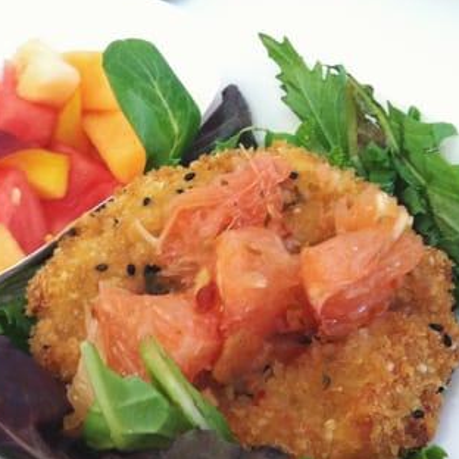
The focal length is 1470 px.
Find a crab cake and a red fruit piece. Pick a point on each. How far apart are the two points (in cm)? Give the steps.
Crab cake: at (267, 303), depth ≈ 33.3 cm
Red fruit piece: at (221, 211), depth ≈ 35.1 cm
Difference across the image ≈ 2.3 cm
Depth difference = 35.1 - 33.3 = 1.8 cm
Straight-line distance = √(difference across the image² + depth difference²) = √(2.3² + 1.8²) = 2.9 cm
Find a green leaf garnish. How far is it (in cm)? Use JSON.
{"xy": [405, 175], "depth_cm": 37.7}
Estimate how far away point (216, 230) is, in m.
0.349
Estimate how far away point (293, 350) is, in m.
0.341
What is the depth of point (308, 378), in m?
0.334
